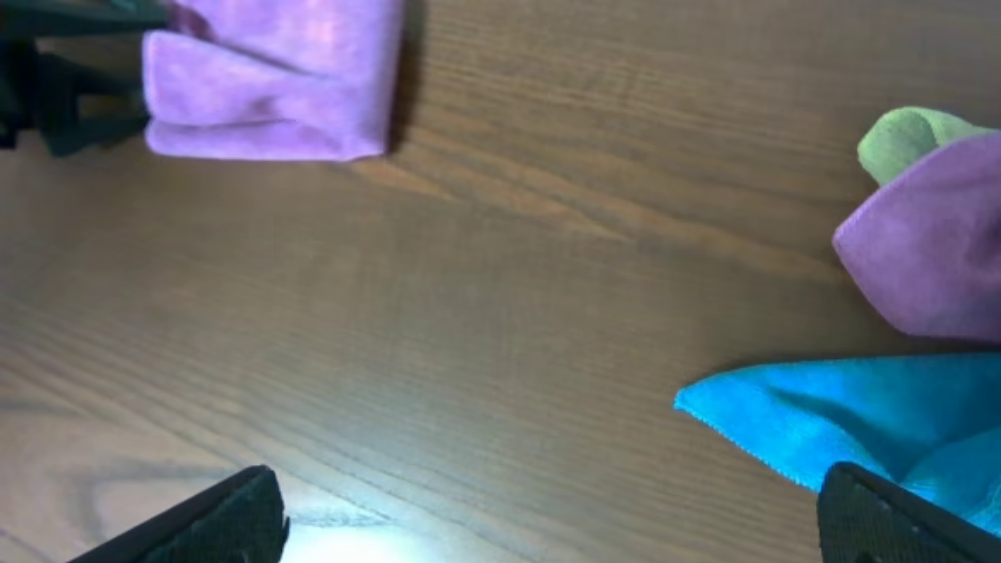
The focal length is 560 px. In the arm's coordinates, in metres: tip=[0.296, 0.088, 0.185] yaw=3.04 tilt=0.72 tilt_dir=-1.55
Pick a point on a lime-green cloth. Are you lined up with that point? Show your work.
Lime-green cloth: pixel (914, 129)
Where the gripper would land if it went straight down: (584, 482)
Error right in the picture ≈ 0.179 m
Error up in the picture ≈ 0.179 m
Picture right, in the arm's axes = (cos(yaw), sin(yaw)) = (cos(3.04), sin(3.04)) = (-0.995, 0.101)
Picture up, in the arm's axes = (-sin(yaw), cos(yaw)) = (-0.101, -0.995)
Move = error right * picture right + error up * picture up = 0.179 * (-0.995, 0.101) + 0.179 * (-0.101, -0.995) = (-0.196, -0.160) m
Goal = tip + move = (0.296, 0.088) + (-0.196, -0.160) = (0.100, -0.072) m
Distance to move = sqrt((-0.196)^2 + (-0.160)^2) = 0.253 m
Lined up (within 0.02 m)? 0.253 >= 0.02, so no
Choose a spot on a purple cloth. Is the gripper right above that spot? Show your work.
Purple cloth: pixel (267, 69)
Where the gripper would land if it went straight down: (584, 482)
Error right in the picture ≈ -0.183 m
Error up in the picture ≈ 0.234 m
Picture right, in the arm's axes = (cos(yaw), sin(yaw)) = (cos(3.04), sin(3.04)) = (-0.995, 0.101)
Picture up, in the arm's axes = (-sin(yaw), cos(yaw)) = (-0.101, -0.995)
Move = error right * picture right + error up * picture up = -0.183 * (-0.995, 0.101) + 0.234 * (-0.101, -0.995) = (0.158, -0.251) m
Goal = tip + move = (0.296, 0.088) + (0.158, -0.251) = (0.454, -0.163) m
Distance to move = sqrt(0.158^2 + (-0.251)^2) = 0.297 m
Lined up (within 0.02 m)? 0.297 >= 0.02, so no
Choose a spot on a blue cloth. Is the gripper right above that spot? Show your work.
Blue cloth: pixel (967, 425)
Where the gripper would land if it went straight down: (584, 482)
Error right in the picture ≈ 0.179 m
Error up in the picture ≈ 0.026 m
Picture right, in the arm's axes = (cos(yaw), sin(yaw)) = (cos(3.04), sin(3.04)) = (-0.995, 0.101)
Picture up, in the arm's axes = (-sin(yaw), cos(yaw)) = (-0.101, -0.995)
Move = error right * picture right + error up * picture up = 0.179 * (-0.995, 0.101) + 0.026 * (-0.101, -0.995) = (-0.181, -0.008) m
Goal = tip + move = (0.296, 0.088) + (-0.181, -0.008) = (0.115, 0.080) m
Distance to move = sqrt((-0.181)^2 + (-0.008)^2) = 0.181 m
Lined up (within 0.02 m)? 0.181 >= 0.02, so no
